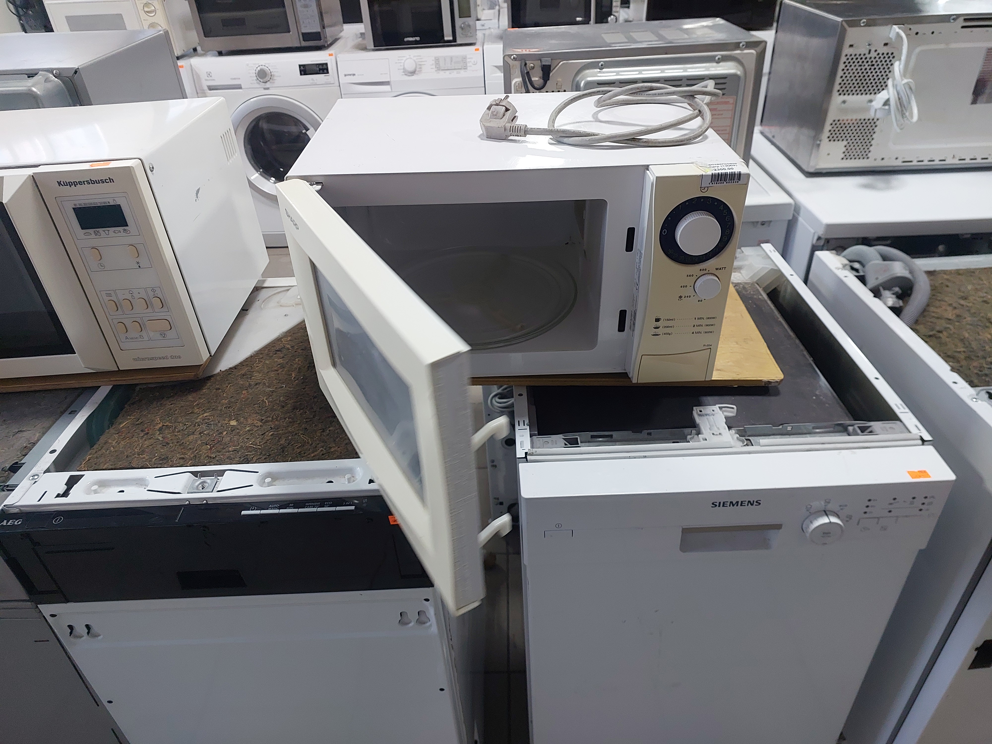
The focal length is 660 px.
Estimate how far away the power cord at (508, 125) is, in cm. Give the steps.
Edge pixels: (480, 118), (711, 113)
Real span ≈ 26.8 cm
Span in the image = √((711 − 480)² + (118 − 113)²) = 231 px
Distance from the camera = focal length × real span / span in the image = 660 × 26.8 / 231 = 76.6 cm
